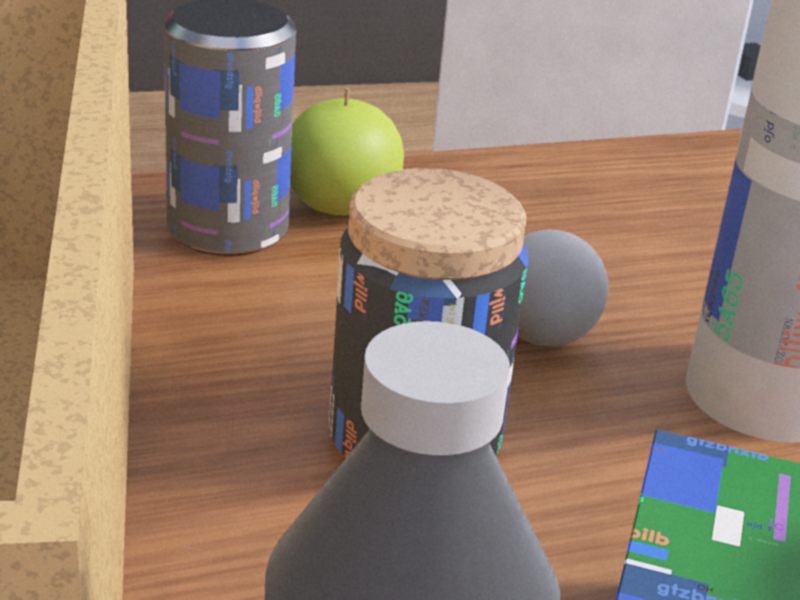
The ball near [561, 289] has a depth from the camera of sixty-three centimetres.
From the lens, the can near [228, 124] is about sixty-seven centimetres away.
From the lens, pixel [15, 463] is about fifty-five centimetres away.
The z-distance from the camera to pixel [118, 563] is forty-seven centimetres.
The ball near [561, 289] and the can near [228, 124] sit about nineteen centimetres from each other.
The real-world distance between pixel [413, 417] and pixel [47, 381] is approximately ten centimetres.
